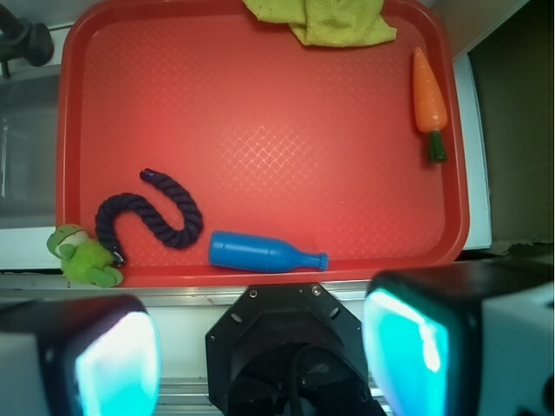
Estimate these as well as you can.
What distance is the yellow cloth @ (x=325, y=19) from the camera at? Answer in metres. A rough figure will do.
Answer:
0.26 metres.
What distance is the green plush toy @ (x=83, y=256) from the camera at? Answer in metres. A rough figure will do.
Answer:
0.23 metres.
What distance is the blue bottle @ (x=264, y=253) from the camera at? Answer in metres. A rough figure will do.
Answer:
0.24 metres.
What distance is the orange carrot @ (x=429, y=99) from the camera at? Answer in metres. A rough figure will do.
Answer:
0.26 metres.
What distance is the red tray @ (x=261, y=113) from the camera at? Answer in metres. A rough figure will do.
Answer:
0.27 metres.
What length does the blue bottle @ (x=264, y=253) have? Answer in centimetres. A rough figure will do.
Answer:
10 centimetres.
